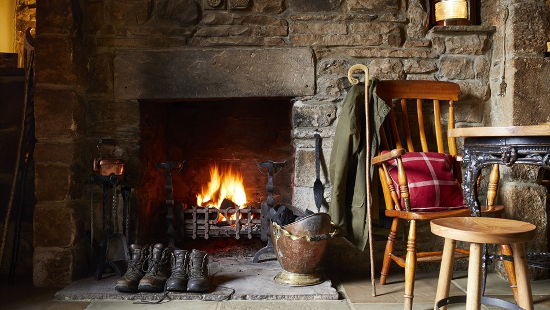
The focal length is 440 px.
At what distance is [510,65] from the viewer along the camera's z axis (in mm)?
2826

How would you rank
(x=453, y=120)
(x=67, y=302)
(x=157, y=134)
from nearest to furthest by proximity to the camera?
(x=67, y=302) → (x=453, y=120) → (x=157, y=134)

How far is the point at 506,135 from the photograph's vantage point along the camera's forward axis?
1.97 meters

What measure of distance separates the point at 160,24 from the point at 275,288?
6.09ft

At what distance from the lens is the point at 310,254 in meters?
2.57

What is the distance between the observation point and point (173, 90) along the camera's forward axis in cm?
296

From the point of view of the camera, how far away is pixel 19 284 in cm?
278

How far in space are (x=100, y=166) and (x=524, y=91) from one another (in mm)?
2691

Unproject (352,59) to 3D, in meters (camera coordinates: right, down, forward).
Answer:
(0.51, -0.64, 2.96)

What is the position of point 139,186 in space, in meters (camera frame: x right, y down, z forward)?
(-0.92, 0.22, 3.04)

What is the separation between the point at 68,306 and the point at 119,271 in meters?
0.39

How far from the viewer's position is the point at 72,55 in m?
2.75

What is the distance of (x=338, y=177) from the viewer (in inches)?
107

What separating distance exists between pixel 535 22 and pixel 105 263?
122 inches

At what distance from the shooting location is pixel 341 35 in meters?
2.95

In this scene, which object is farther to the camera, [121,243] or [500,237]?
[121,243]

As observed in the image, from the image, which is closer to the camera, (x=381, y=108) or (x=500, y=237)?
(x=500, y=237)

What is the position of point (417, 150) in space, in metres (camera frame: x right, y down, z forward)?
(0.98, -0.03, 3.05)

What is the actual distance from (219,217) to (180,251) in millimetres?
707

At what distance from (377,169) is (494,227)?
1058 millimetres

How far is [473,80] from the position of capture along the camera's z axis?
302 centimetres

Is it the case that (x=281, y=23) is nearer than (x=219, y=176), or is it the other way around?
(x=281, y=23)

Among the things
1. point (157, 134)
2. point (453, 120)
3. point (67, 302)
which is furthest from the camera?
point (157, 134)
